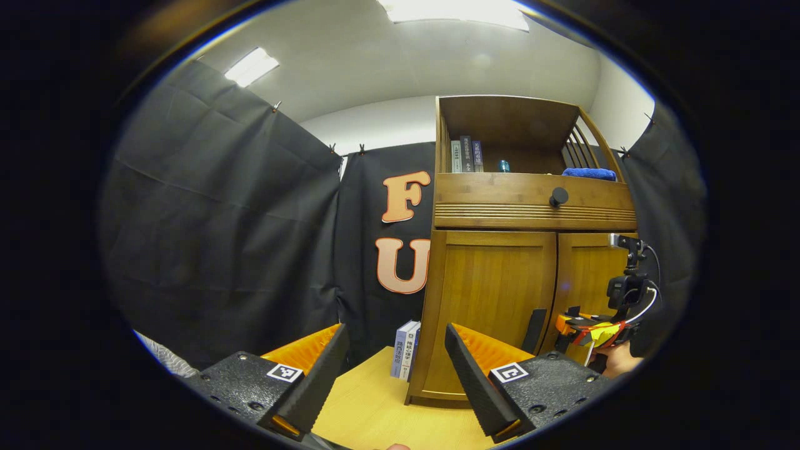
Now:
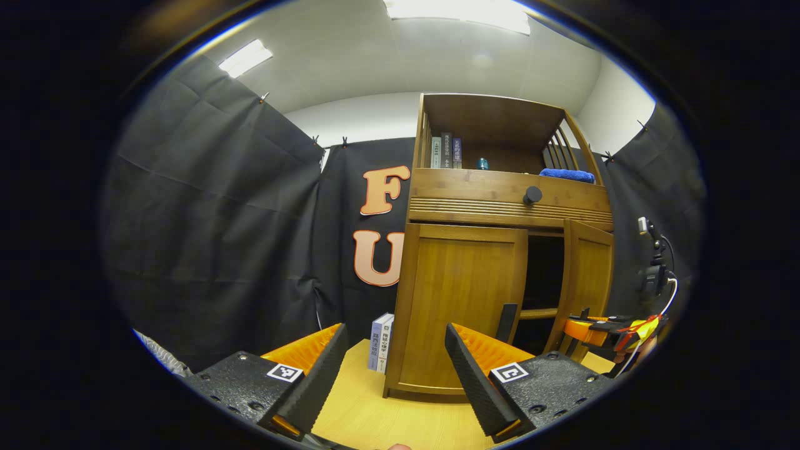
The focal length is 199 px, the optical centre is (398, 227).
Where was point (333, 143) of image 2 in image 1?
[350, 151]
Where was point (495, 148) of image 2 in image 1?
[514, 149]
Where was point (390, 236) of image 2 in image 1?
[413, 243]
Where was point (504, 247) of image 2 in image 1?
[532, 252]
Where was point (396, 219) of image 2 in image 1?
[418, 225]
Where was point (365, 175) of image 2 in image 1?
[385, 182]
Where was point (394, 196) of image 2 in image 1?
[415, 202]
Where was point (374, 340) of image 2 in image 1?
[398, 348]
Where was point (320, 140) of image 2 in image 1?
[338, 148]
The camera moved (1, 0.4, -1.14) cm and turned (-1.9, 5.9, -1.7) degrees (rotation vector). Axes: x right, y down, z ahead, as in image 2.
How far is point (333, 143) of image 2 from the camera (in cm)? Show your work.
Same point in image 1: (350, 151)
Lens distortion: too large to triangulate
Estimated depth ≈ 119.8 cm
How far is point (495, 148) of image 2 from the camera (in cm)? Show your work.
Same point in image 1: (514, 149)
Lens distortion: too large to triangulate
Estimated depth ≈ 76.8 cm
